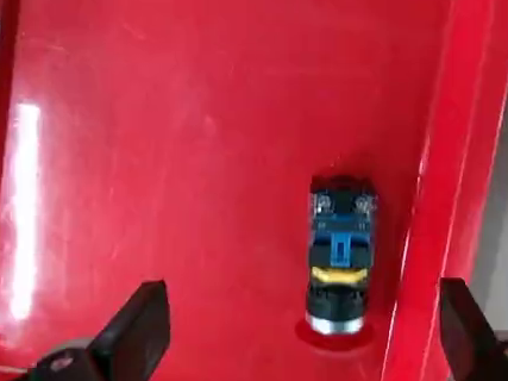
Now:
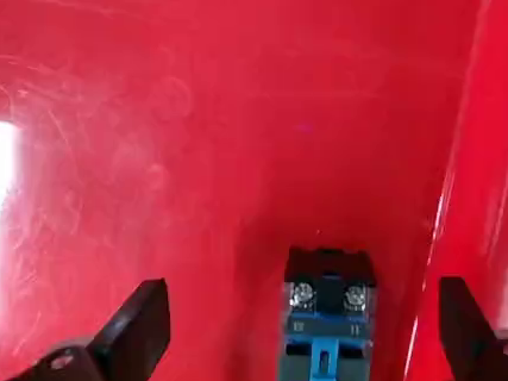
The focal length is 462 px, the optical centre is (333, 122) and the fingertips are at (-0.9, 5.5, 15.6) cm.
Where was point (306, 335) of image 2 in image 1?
[327, 231]
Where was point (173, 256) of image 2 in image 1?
[225, 186]
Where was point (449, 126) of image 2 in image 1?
[430, 83]
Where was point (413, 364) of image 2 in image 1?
[407, 268]
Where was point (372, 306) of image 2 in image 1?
[374, 211]
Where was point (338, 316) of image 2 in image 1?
[349, 217]
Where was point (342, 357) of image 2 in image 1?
[353, 246]
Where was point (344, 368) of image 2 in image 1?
[355, 254]
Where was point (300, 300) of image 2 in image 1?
[322, 207]
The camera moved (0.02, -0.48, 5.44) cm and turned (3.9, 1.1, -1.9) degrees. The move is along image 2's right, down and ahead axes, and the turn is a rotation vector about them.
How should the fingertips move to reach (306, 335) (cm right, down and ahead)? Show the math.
Match in image 1: (327, 231)
Lens distortion: small
Corrected for the turn = (327, 231) rotated by (-3.9, -1.1, 1.9) degrees = (314, 264)
Shift in y = 264 - 335 = -71 px
Pixels from centre = 264 - 122 = 142 px
Depth = (focal length * move down - pixels from centre * move ahead) / shift = (462 * (-0.48) - 142 * 5.44) / (-71) = (-221.76 - 772.48) / (-71) = -994.24 / (-71) = 14.0 cm
Right of the camera = (x - centre x) * depth / focal length = (306 - 333) * 14.0 / 462 = -0.8 cm
Down from the camera = (y - centre y) * depth / focal length = (335 - 122) * 14.0 / 462 = 6.5 cm
From the fingertips = (right, down, depth) - fingertips = (-0.8, 6.5, 14.0) - (-0.9, 5.5, 15.6) = (0.1, 1.0, -1.6) cm
Between the fingers? yes
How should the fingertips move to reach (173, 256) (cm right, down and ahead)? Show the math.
Match in image 1: (225, 186)
Lens distortion: small
Corrected for the turn = (225, 186) rotated by (-3.9, -1.1, 1.9) degrees = (212, 215)
Shift in y = 215 - 256 = -41 px
Pixels from centre = 215 - 122 = 93 px
Depth = (focal length * move down - pixels from centre * move ahead) / shift = (462 * (-0.48) - 93 * 5.44) / (-41) = (-221.76 - 505.92) / (-41) = -727.68 / (-41) = 17.7 cm
Right of the camera = (x - centre x) * depth / focal length = (173 - 333) * 17.7 / 462 = -6.1 cm
Down from the camera = (y - centre y) * depth / focal length = (256 - 122) * 17.7 / 462 = 5.1 cm
From the fingertips = (right, down, depth) - fingertips = (-6.1, 5.1, 17.7) - (-0.9, 5.5, 15.6) = (-5.2, -0.4, 2.1) cm
Between the fingers? no
